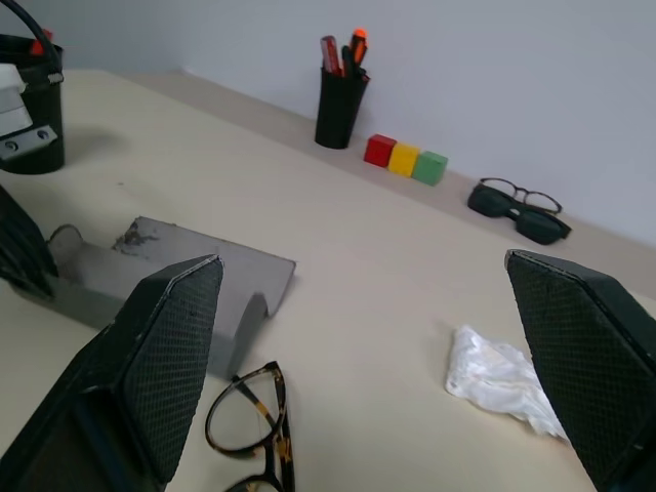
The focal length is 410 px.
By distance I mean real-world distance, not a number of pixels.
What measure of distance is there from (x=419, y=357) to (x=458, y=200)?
35.7 centimetres

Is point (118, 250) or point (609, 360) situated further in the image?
point (118, 250)

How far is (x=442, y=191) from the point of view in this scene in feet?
2.013

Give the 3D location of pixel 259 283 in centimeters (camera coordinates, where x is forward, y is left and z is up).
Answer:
(31.7, 4.8, -3.0)

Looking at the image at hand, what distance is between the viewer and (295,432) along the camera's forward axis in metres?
0.223

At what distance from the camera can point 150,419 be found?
64mm

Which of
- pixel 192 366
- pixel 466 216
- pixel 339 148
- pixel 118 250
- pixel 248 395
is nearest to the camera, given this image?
pixel 192 366

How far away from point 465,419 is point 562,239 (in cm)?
39.4

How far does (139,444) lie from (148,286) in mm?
26

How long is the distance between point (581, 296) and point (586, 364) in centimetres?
1.2

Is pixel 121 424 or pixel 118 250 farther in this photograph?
pixel 118 250

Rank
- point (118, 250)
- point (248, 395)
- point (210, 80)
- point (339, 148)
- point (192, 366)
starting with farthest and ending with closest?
point (210, 80) > point (339, 148) > point (118, 250) > point (248, 395) > point (192, 366)

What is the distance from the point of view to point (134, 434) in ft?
0.198

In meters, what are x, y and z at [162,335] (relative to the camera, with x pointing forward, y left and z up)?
(0.068, 0.027, -0.015)

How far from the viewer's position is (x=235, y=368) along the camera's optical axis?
0.250m

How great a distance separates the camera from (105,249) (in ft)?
1.020

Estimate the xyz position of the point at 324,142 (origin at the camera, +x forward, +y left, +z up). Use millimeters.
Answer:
(678, -5, 169)

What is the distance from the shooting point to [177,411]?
0.242 ft

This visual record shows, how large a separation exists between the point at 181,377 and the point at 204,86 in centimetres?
89.9

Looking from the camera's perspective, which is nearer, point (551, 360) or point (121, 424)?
point (121, 424)

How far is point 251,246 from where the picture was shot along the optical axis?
1.224ft

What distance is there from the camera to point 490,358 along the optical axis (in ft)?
0.912
